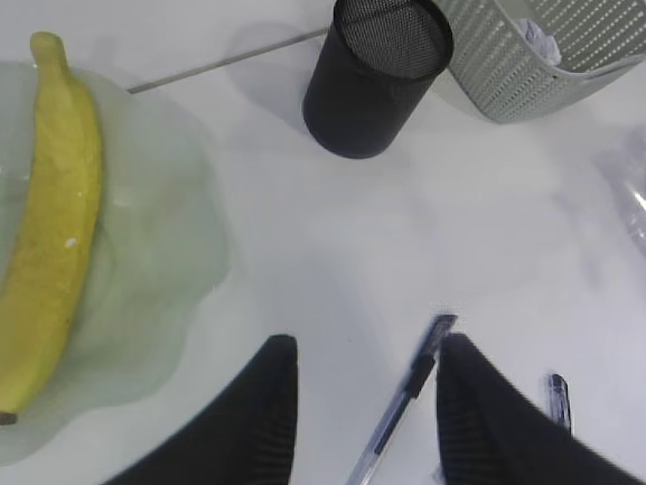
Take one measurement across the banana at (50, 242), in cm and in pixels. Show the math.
Physical size ≈ 17.1 cm
Opposite edges: (31, 398), (71, 71)
Size in the image = sqrt((71 - 31)^2 + (398 - 71)^2) = 329 px
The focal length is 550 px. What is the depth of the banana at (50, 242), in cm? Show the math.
Distance from the camera = focal length * physical size / size in the image = 550 * 17.1 / 329 = 28.6 cm
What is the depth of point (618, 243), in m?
0.480
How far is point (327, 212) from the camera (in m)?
0.405
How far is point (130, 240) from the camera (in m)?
0.346
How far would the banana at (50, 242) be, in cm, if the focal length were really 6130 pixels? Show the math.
Distance from the camera = focal length * physical size / size in the image = 6130 * 17.1 / 329 = 318.6 cm
